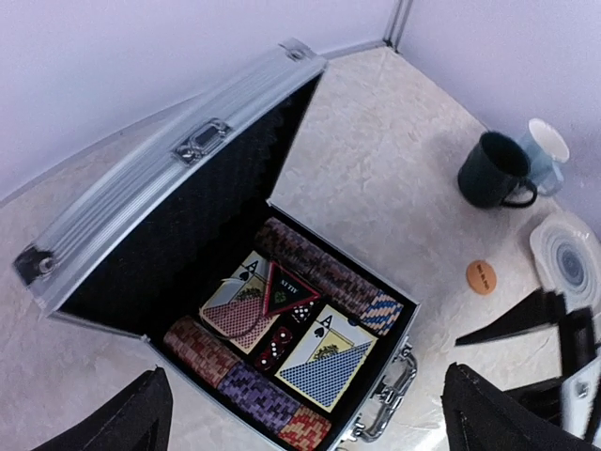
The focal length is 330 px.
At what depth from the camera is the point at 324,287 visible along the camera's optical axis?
0.330 meters

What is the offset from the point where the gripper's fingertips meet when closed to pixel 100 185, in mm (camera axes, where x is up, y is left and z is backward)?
(68, 88, -31)

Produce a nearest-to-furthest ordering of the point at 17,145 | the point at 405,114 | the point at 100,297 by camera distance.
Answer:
the point at 100,297
the point at 17,145
the point at 405,114

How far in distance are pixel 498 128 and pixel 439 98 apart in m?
0.152

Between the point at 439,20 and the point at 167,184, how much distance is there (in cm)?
69.9

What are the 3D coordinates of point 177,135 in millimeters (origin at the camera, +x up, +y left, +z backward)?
(42, 57, -143)

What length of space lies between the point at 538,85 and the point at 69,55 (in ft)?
2.452

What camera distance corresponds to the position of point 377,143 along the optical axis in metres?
0.486

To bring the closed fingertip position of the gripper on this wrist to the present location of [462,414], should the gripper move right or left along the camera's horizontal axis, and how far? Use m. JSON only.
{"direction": "right", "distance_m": 0.046}

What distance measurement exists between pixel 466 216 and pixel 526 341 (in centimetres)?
19.8

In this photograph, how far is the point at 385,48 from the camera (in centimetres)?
64.3

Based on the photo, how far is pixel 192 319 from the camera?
0.987 feet

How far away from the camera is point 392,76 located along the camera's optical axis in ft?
1.925

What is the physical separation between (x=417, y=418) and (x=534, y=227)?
0.355m

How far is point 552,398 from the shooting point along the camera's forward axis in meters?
0.089

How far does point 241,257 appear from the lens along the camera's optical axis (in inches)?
13.50

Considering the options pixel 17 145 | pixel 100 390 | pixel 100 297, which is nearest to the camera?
pixel 100 297

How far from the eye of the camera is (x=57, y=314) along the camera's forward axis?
0.356 ft

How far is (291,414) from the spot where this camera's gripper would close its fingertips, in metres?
0.200

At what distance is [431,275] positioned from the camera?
38.7 cm

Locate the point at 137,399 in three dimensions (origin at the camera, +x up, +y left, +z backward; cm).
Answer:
(-4.7, 4.4, -7.4)

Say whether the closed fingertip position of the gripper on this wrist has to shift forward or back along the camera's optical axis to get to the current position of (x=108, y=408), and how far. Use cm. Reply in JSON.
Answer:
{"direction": "back", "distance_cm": 2.8}

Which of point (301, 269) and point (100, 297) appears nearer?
point (100, 297)

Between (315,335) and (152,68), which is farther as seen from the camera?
(152,68)

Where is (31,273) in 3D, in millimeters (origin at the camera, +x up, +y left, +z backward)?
(-19, 110, -103)

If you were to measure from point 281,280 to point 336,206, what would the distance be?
0.137 m

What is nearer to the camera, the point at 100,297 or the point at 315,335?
the point at 100,297
